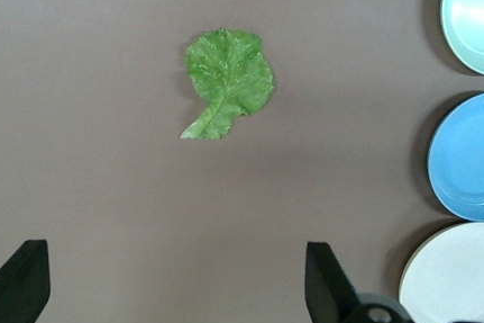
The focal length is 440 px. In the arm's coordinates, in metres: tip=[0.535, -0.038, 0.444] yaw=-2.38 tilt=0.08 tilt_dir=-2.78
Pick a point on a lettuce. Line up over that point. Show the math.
Lettuce: at (227, 65)
Where the gripper would land: (172, 108)
Offset right in the picture ≈ 0.074 m
Offset up in the picture ≈ 0.058 m
Picture right, in the arm's axes = (cos(yaw), sin(yaw)) = (cos(-2.38), sin(-2.38)) = (-0.724, -0.690)
Picture up, in the arm's axes = (-sin(yaw), cos(yaw)) = (0.690, -0.724)
Move = offset right × picture right + offset up × picture up = 0.074 × (-0.724, -0.690) + 0.058 × (0.690, -0.724) = (-0.014, -0.093) m
Target = tip + move = (0.535, -0.038) + (-0.014, -0.093) = (0.521, -0.131) m
Length of the move = √((-0.014)² + (-0.093)²) = 0.094 m
Lined up already (within 0.02 m)? 0.094 ≥ 0.02, so no
